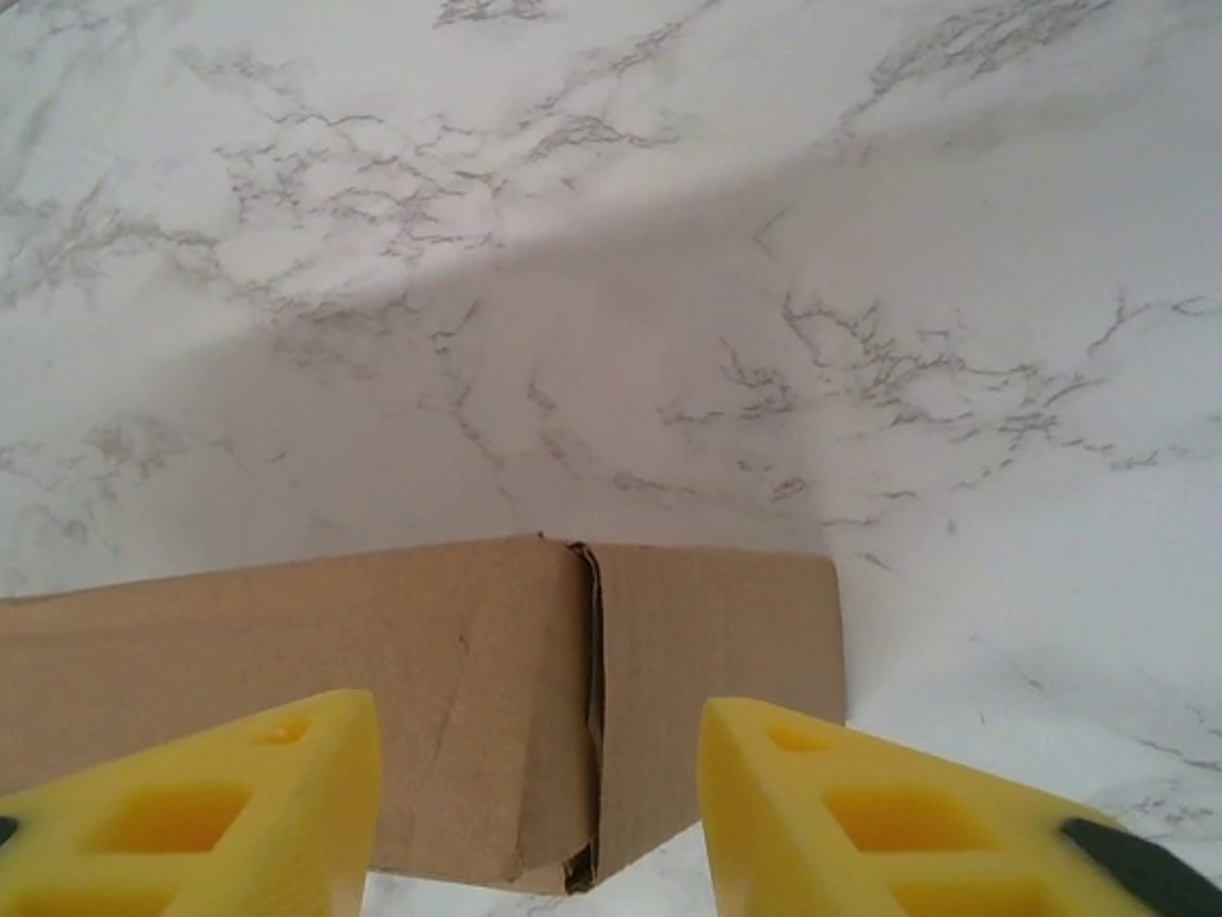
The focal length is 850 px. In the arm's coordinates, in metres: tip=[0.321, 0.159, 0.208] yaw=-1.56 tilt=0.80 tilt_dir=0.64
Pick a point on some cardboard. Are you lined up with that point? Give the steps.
Cardboard: pixel (542, 671)
Spot straight below the gripper: (877, 632)
Offset right in the picture: about -0.018 m
Offset up in the picture: about 0.003 m
Picture right, in the arm's axes = (cos(yaw), sin(yaw)) = (cos(-1.56), sin(-1.56)) = (0.011, -1.000)
Picture up, in the arm's axes = (-sin(yaw), cos(yaw)) = (1.000, 0.011)
Move = offset right * picture right + offset up * picture up = -0.018 * (0.011, -1.000) + 0.003 * (1.000, 0.011) = (0.003, 0.018) m
Goal = tip + move = (0.321, 0.159) + (0.003, 0.018) = (0.324, 0.177) m
Distance to move = sqrt(0.003^2 + 0.018^2) = 0.018 m
Lined up (within 0.02 m)? 0.018 < 0.02, so yes
